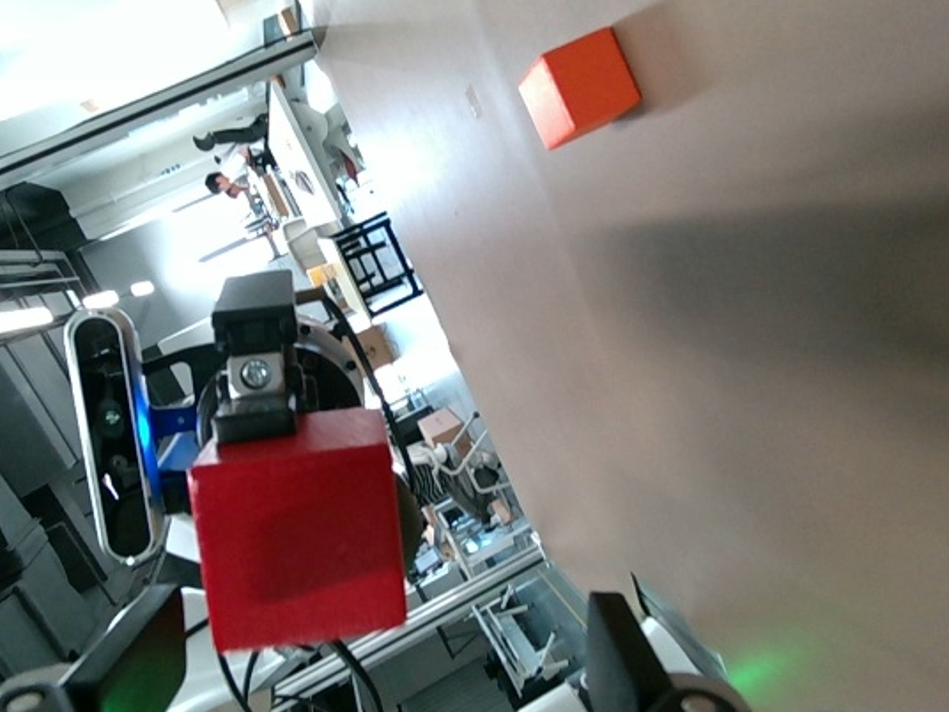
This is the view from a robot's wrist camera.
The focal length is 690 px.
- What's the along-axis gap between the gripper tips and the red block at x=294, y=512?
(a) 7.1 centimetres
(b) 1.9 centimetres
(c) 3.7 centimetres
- c
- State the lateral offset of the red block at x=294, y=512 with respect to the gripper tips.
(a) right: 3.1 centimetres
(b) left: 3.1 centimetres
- b
